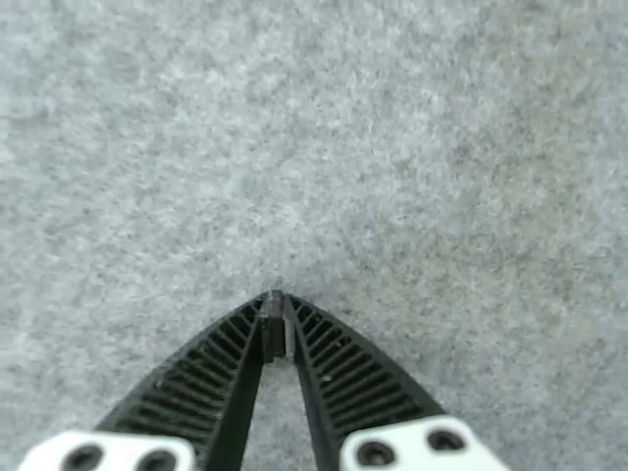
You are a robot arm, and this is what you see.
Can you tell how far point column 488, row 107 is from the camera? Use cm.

12.4 centimetres

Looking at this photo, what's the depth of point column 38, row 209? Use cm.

11.8 centimetres

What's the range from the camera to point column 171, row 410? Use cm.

8.5 centimetres

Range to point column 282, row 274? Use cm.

12.4 centimetres

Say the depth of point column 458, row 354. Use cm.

13.1 centimetres

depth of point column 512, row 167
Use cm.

12.7 centimetres

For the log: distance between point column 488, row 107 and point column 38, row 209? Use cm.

12.4 centimetres

